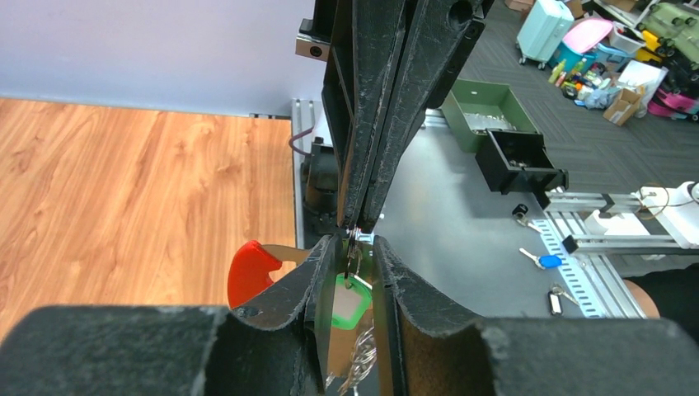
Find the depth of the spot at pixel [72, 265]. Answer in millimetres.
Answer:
~471 mm
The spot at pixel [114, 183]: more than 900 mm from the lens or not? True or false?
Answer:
false
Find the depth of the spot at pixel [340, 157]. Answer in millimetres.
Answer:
~156 mm
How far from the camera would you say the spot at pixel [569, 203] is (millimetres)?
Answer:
~741 mm
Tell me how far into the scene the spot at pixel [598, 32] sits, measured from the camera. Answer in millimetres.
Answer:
~3206 mm
